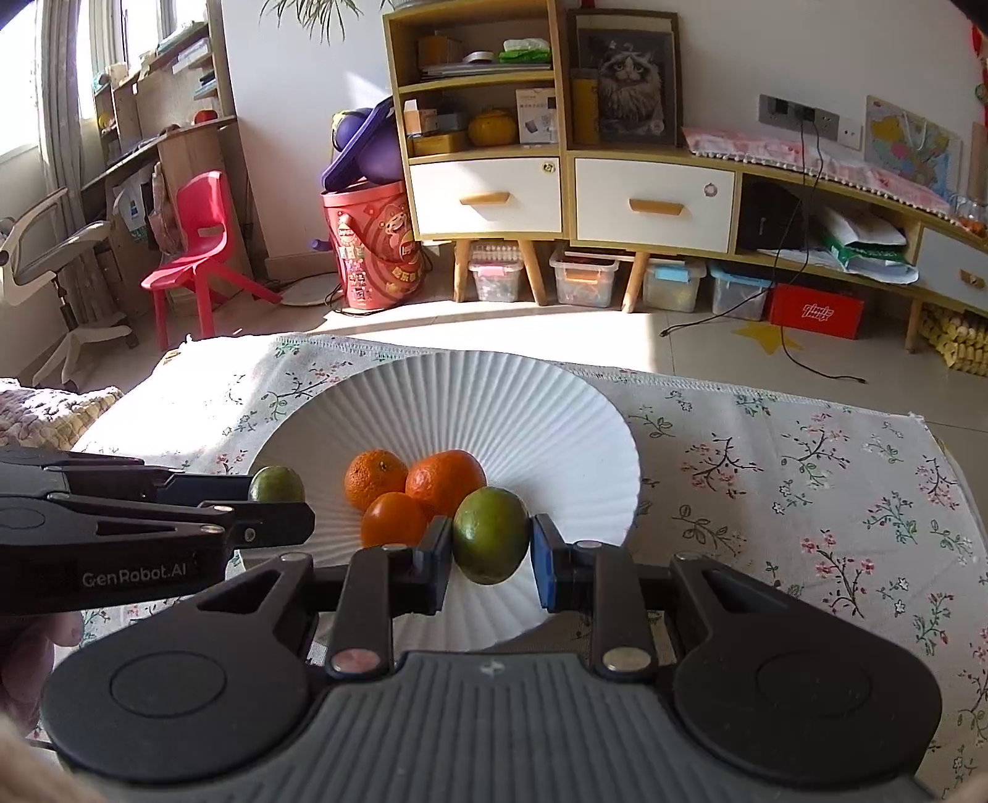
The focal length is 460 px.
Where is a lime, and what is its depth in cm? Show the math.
Location: (492, 519)
Edge pixels: (490, 487), (490, 584)
Size in the image = 584 - 487 = 97 px
Physical size ≈ 3.0 cm
Depth = focal length * physical size / size in the image = 460 * 3.0 / 97 = 14.2 cm
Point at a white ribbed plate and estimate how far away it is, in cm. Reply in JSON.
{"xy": [547, 438], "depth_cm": 25.8}
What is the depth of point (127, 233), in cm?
137.1
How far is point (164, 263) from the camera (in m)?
1.29
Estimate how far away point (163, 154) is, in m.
1.04
